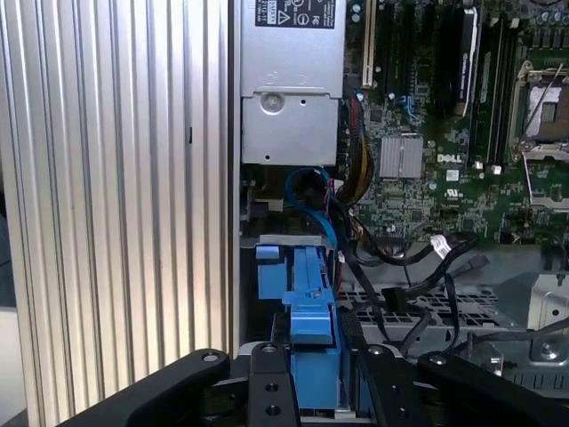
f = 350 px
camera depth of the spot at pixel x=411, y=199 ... 15.1 in.
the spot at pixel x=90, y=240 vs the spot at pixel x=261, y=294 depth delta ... 6.4 in.
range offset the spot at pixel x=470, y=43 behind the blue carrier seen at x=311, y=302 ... 5.0 in.
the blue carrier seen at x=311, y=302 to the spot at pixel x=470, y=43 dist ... 10.5 in.
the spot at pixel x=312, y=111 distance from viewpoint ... 9.1 in.
